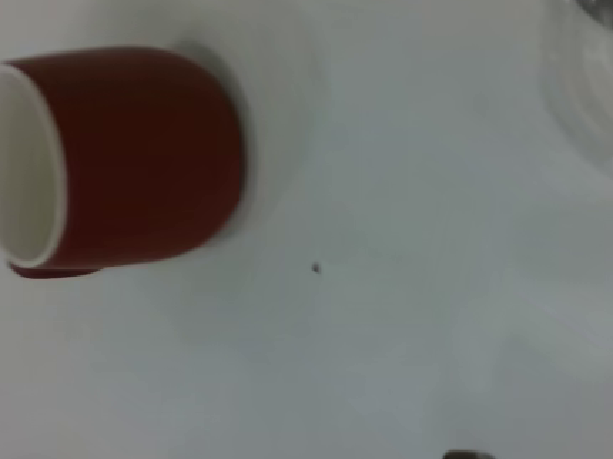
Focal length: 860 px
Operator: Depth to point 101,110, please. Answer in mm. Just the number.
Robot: 329
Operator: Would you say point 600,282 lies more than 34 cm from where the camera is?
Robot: no
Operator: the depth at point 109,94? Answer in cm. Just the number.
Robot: 33.5
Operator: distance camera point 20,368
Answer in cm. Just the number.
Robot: 56.4
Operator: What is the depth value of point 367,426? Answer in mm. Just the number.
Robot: 348
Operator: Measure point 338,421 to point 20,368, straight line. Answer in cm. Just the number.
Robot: 28.4
